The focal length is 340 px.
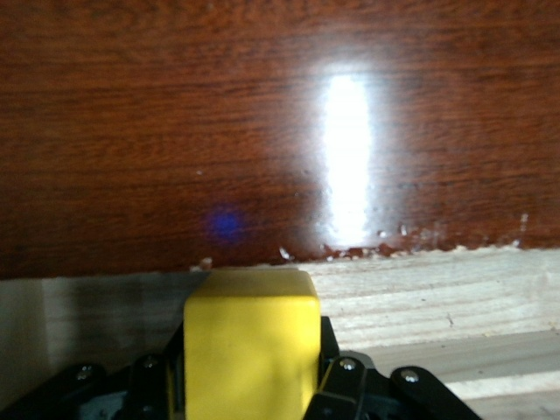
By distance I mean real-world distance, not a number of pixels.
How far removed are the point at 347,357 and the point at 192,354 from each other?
54mm

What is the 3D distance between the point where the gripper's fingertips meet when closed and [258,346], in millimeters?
46

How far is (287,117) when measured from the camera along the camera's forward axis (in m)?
0.09

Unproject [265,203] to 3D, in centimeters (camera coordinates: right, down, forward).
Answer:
(-0.4, -0.2, 8.8)

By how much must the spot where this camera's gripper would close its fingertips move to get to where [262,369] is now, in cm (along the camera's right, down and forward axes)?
(0.4, -0.4, -4.5)

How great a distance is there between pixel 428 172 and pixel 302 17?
0.174 feet

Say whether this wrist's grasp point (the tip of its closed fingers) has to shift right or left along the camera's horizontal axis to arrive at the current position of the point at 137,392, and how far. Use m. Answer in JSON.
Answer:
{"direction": "left", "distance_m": 0.032}

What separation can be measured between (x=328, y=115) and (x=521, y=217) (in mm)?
63

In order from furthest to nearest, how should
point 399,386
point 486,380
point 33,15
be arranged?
point 486,380 > point 399,386 > point 33,15

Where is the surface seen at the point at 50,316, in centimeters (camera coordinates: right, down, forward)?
(-11.5, 5.2, 16.6)

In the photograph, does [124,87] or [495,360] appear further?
[495,360]

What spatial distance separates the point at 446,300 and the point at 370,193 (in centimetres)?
13.1

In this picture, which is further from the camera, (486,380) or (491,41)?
(486,380)

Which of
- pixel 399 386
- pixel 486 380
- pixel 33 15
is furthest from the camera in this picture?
pixel 486 380

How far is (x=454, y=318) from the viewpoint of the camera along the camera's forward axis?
0.19 m

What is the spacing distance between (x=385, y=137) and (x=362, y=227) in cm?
2.5

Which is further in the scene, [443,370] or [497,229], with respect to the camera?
[443,370]

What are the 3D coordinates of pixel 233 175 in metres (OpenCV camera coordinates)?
(-0.013, -0.009, 0.087)

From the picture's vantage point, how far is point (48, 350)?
0.17 meters

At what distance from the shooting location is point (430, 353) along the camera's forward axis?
176mm

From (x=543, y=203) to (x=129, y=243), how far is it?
0.377ft

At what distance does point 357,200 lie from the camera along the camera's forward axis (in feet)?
0.30

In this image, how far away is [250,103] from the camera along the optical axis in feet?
0.28

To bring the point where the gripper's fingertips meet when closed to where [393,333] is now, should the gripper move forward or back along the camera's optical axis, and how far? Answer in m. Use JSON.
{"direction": "forward", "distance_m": 0.022}

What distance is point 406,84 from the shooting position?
0.298ft

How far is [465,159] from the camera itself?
9.4 centimetres

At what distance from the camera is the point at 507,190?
0.10 m
